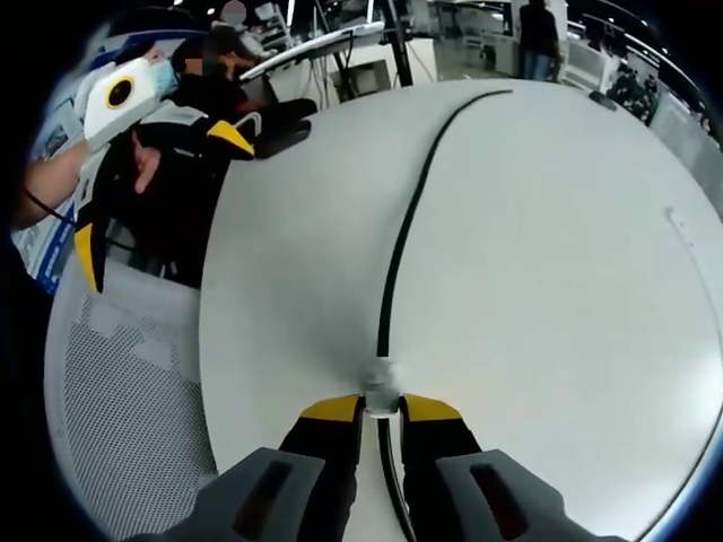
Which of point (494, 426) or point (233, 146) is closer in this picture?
point (494, 426)

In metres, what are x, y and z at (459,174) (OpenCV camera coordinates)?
(0.079, -0.098, 0.194)

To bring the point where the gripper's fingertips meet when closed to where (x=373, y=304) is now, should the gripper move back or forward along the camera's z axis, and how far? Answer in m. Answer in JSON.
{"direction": "forward", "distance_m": 0.027}

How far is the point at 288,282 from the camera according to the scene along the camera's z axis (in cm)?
17.6

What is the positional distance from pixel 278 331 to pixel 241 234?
0.420ft

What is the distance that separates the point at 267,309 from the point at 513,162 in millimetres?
267

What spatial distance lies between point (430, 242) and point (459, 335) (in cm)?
7.0

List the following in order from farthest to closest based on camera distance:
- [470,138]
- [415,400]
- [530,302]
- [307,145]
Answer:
[307,145]
[470,138]
[530,302]
[415,400]

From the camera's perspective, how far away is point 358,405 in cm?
9.3

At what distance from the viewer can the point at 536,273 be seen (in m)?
0.136

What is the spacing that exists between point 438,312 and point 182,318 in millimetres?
260

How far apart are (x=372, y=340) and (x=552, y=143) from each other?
0.315 metres

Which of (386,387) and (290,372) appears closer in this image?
(386,387)

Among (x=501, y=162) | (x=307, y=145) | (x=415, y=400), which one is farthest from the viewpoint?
(x=307, y=145)

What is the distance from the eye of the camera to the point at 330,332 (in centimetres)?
14.9

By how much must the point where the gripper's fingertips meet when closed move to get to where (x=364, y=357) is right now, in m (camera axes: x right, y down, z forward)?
(-0.009, -0.016, 0.011)

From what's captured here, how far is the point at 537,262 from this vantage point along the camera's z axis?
0.457 feet

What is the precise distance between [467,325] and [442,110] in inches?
12.18

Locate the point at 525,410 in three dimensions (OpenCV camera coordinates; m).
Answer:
(0.086, 0.073, 0.099)

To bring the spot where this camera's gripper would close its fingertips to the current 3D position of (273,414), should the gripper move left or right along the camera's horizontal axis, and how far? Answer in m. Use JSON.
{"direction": "left", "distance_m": 0.068}

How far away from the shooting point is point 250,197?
10.01 inches

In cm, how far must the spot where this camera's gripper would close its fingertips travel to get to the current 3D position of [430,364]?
3.2

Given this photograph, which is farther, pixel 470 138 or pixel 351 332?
pixel 470 138

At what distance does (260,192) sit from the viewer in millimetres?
253

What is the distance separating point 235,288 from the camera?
0.614 ft

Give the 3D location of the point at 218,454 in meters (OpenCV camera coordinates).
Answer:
(-0.118, 0.134, 0.117)

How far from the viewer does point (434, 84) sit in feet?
1.120
